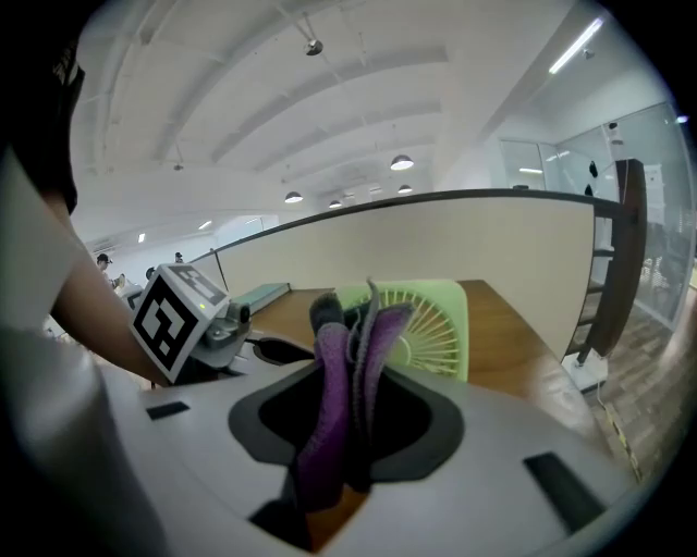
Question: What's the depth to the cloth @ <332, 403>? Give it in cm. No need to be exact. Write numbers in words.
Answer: eight centimetres

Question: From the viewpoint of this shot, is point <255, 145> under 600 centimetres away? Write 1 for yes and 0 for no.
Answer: 1

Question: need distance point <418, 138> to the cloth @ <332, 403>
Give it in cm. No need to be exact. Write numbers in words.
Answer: five hundred sixty-six centimetres

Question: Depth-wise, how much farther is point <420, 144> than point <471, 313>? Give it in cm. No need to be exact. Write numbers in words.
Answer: three hundred forty-seven centimetres

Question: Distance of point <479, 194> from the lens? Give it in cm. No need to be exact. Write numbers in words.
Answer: thirty-eight centimetres

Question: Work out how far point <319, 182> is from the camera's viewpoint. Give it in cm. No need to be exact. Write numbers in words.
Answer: five hundred eleven centimetres

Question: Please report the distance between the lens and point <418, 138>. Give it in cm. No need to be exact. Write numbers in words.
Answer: three hundred fifty-four centimetres

